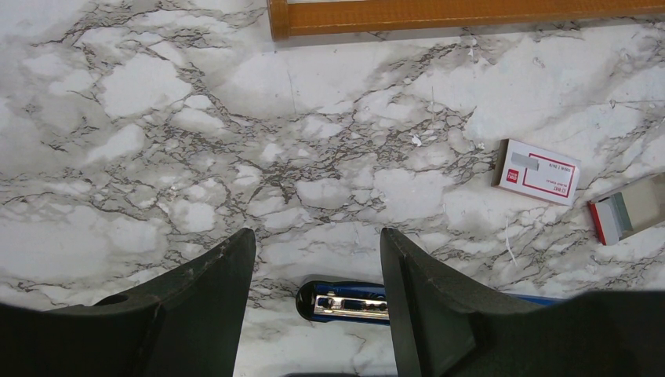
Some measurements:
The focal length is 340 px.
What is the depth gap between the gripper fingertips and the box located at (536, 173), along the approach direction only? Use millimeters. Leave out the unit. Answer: 103
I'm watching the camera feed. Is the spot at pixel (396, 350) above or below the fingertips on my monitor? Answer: below
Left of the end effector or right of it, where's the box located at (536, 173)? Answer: right
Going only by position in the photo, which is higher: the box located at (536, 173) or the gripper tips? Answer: the box located at (536, 173)
